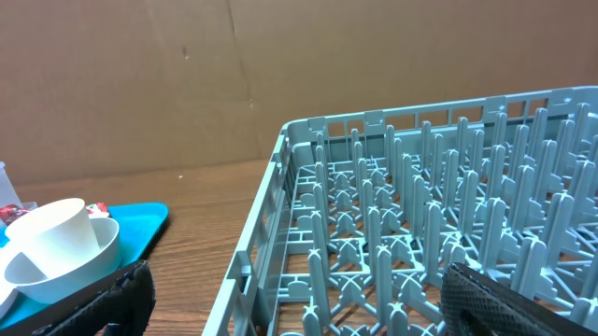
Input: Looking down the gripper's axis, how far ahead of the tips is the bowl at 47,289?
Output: I'd say 16.3 cm.
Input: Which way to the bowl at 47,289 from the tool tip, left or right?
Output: left
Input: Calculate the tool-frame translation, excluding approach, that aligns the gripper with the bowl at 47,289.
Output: Move the gripper 26.6 cm left and 18.1 cm down.
